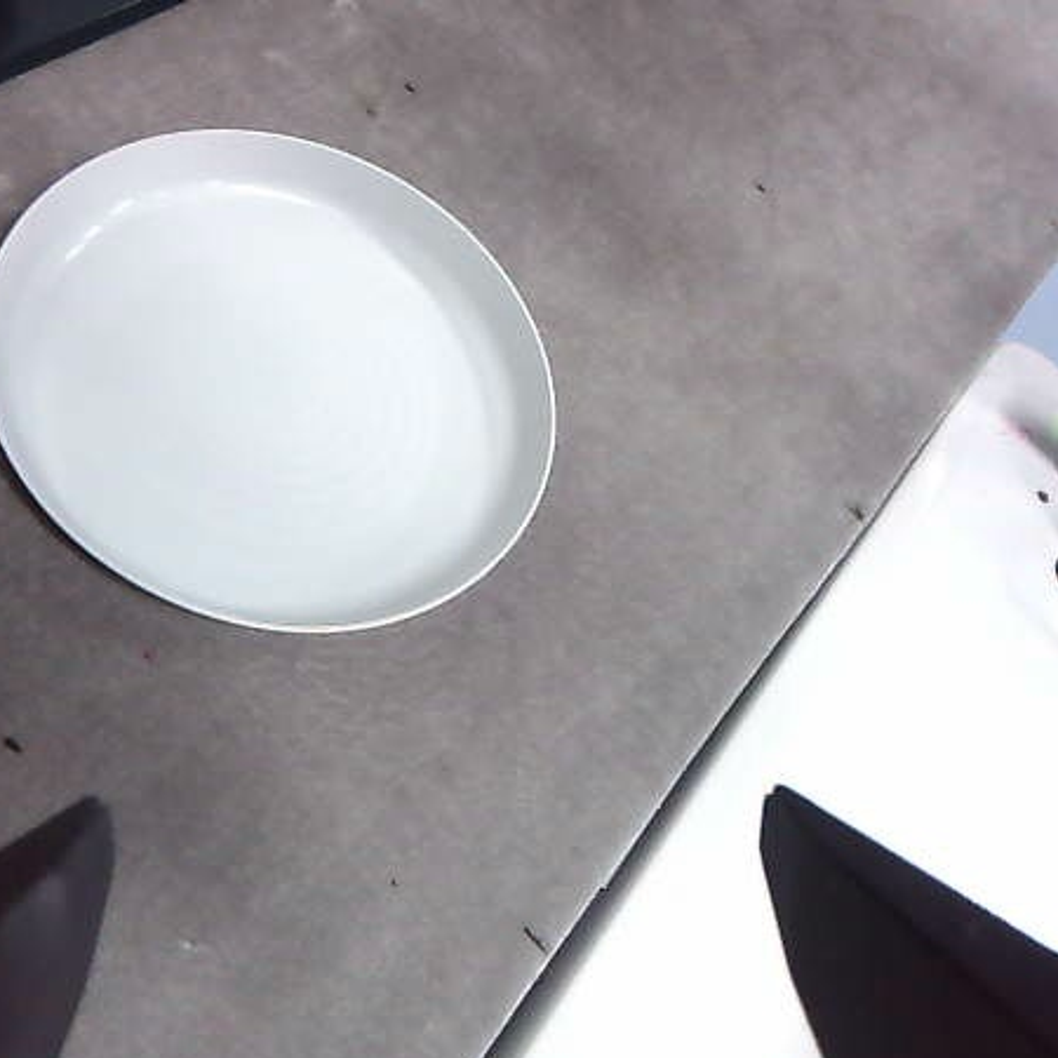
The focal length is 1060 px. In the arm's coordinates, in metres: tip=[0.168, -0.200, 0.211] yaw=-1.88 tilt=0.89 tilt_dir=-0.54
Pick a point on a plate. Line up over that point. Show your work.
Plate: at (264, 375)
Where the gripper would land: (246, 1008)
Offset right in the image ≈ -0.014 m
Offset up in the image ≈ 0.194 m
Image right, in the arm's axes = (cos(yaw), sin(yaw)) = (cos(-1.88), sin(-1.88)) = (-0.304, -0.953)
Image up, in the arm's axes = (-sin(yaw), cos(yaw)) = (0.953, -0.304)
Move = offset right × image right + offset up × image up = -0.014 × (-0.304, -0.953) + 0.194 × (0.953, -0.304) = (0.189, -0.046) m
Goal = tip + move = (0.168, -0.200) + (0.189, -0.046) = (0.357, -0.246) m
Length of the move = √(0.189² + (-0.046)²) = 0.195 m
Lined up to begin with (within 0.02 m)? 0.195 ≥ 0.02, so no
